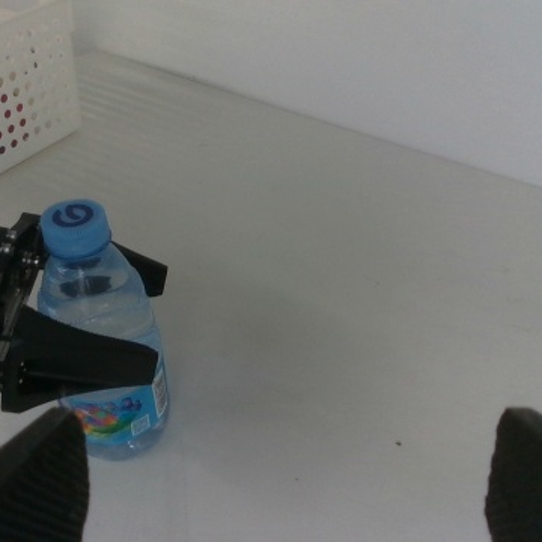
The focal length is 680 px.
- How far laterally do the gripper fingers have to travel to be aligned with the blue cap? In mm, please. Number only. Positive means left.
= 89
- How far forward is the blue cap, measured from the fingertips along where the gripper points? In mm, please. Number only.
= 199
